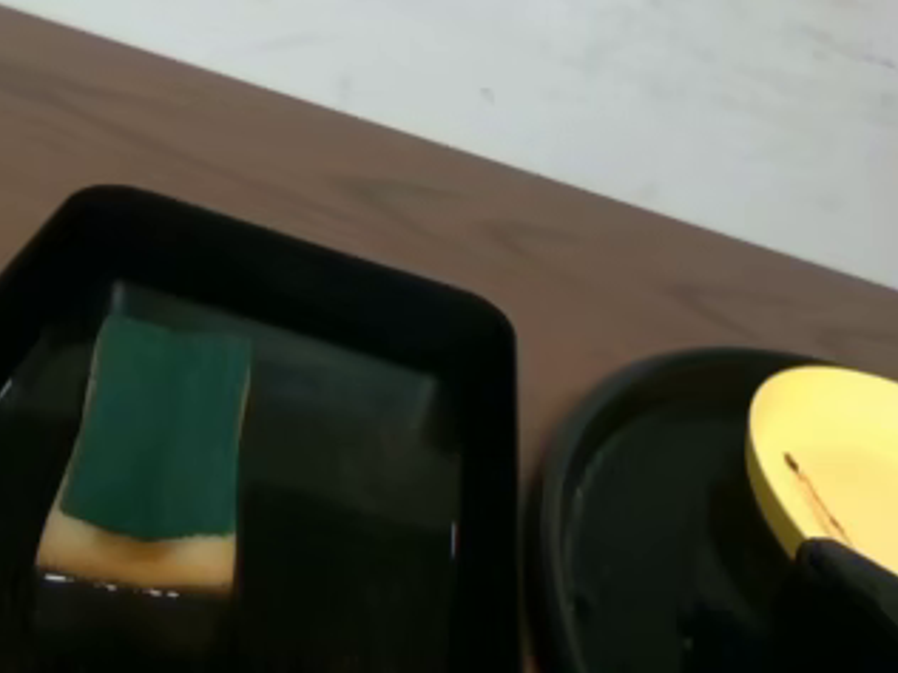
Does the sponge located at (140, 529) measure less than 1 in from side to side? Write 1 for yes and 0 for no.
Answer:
0
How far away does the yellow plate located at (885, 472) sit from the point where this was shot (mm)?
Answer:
430 mm
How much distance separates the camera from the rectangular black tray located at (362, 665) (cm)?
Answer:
27.4 cm
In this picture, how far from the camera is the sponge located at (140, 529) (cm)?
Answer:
26.0 cm
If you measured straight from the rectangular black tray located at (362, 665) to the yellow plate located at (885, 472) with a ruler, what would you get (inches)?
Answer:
11.4 in
